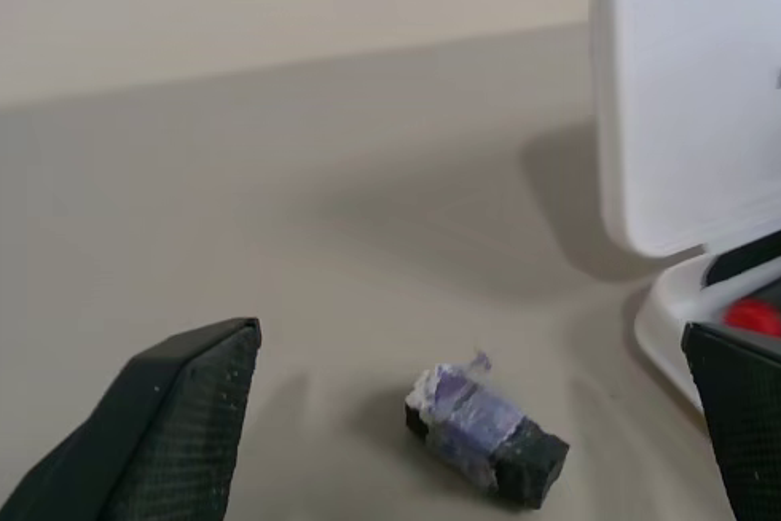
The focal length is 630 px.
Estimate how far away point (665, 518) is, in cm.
13.2
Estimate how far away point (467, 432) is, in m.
0.132
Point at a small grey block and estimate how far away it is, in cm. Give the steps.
Position in the image: (485, 435)
Opposite edges: (429, 371), (545, 498)
Size in pixels = √((545 - 429)² + (498 - 371)²) = 172 px
True size ≈ 3.7 cm
Distance = focal length · true size / size in pixels = 630 · 3.7 / 172 = 13.6 cm
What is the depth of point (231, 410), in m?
0.088
